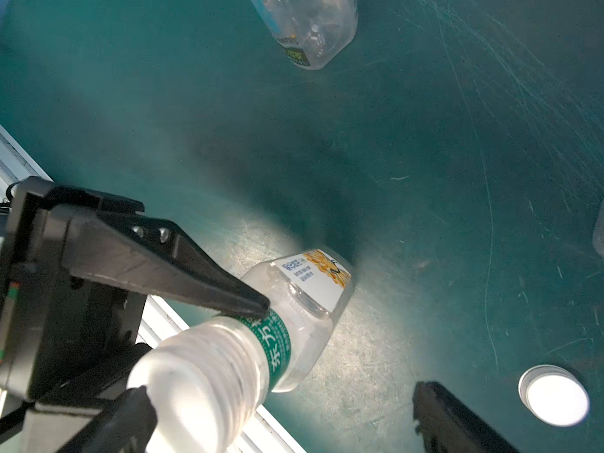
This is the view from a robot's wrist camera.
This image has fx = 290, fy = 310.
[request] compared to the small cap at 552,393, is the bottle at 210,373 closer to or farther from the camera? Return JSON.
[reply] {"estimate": "closer"}
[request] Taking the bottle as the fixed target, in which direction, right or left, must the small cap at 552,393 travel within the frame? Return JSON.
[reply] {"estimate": "left"}
